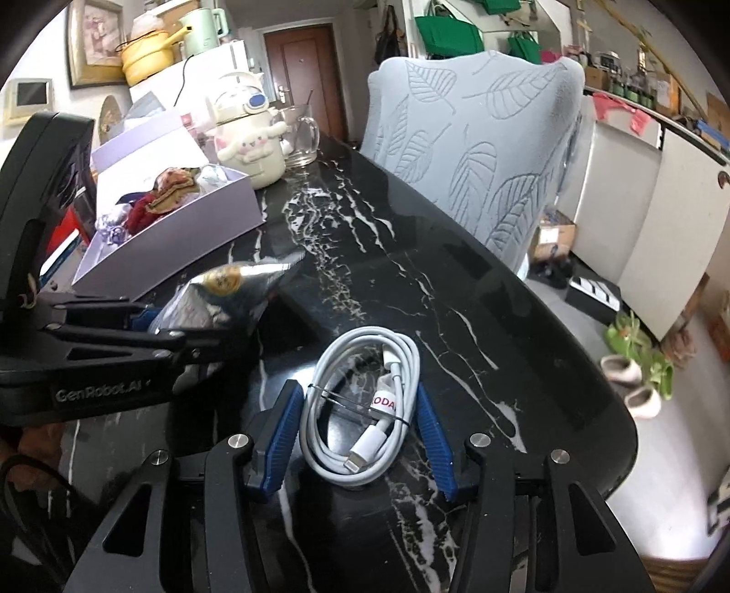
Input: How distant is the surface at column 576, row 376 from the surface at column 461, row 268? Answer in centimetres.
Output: Straight line: 11.1 cm.
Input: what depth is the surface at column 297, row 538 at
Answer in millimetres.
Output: Its depth is about 87 mm.
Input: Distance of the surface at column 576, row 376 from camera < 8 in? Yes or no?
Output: Yes
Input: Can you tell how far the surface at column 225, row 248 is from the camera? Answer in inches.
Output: 10.2 in.
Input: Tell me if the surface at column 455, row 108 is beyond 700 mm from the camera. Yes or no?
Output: No
